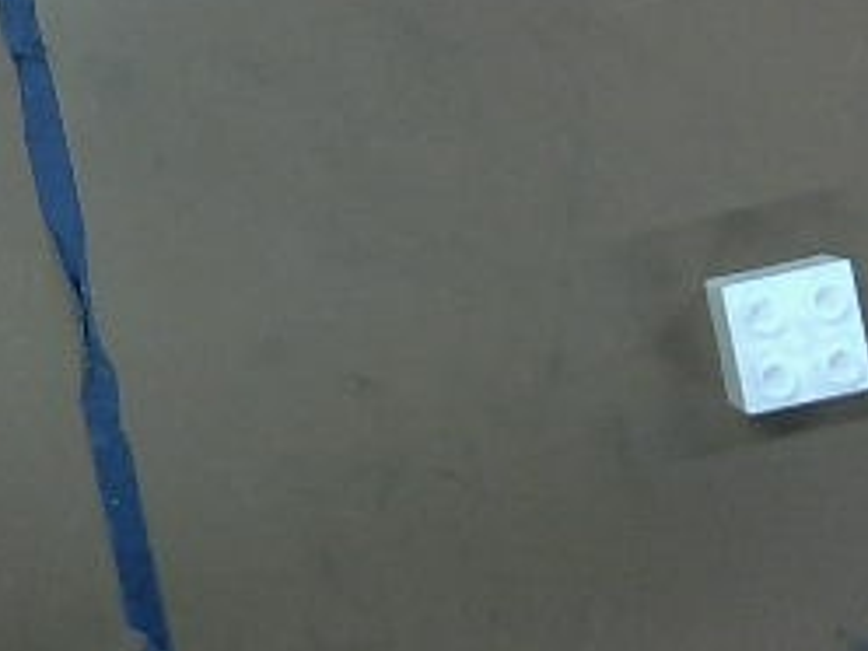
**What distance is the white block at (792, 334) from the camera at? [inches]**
about 15.3 in

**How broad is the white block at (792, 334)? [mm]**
about 35 mm

